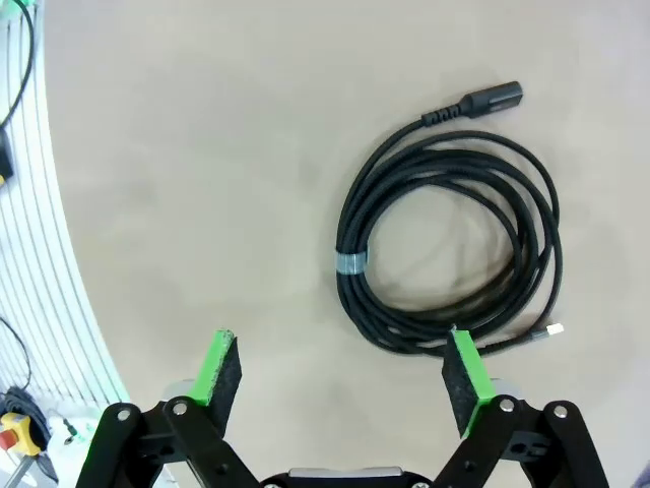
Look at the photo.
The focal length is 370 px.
How distant is pixel (592, 222) from pixel (457, 134), in centimeters? Leave out the unit.

11.4

How distant is pixel (151, 160) from pixel (228, 376), in centimeters? Leave out the unit.

14.3

How distant is pixel (331, 363) from pixel (232, 361), in centimeters? Leave out the unit.

12.4

Judge whether pixel (228, 376) lies more than 20 cm away from the camera. Yes or no?

no

Judging by depth only, is pixel (151, 160) nearer to the viewer than pixel (331, 363)? Yes or no?

yes

